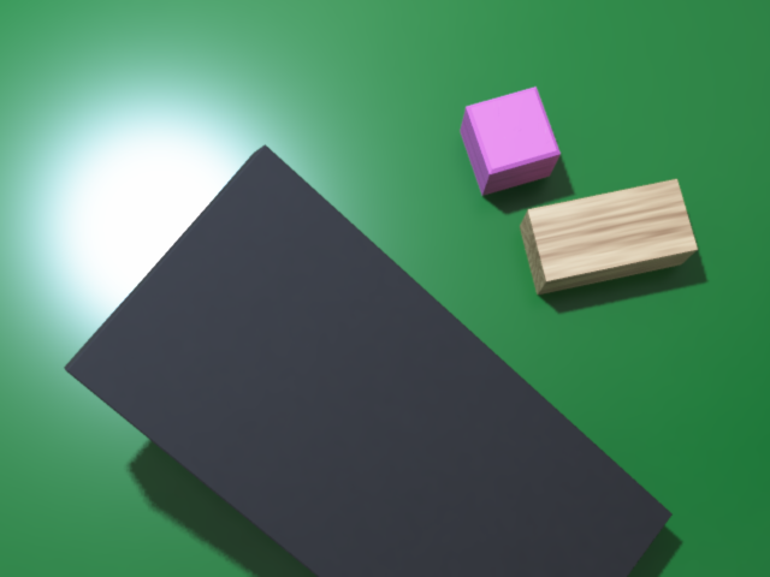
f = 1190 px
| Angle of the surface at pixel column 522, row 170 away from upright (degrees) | 1 |
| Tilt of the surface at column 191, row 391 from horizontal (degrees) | 19 |
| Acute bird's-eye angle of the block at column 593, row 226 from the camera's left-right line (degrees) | 13 |
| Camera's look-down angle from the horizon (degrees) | 77 |
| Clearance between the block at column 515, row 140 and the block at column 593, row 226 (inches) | 0.7 |
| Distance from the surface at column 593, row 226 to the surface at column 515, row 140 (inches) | 1.9 |
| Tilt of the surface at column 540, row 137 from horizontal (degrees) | 0 |
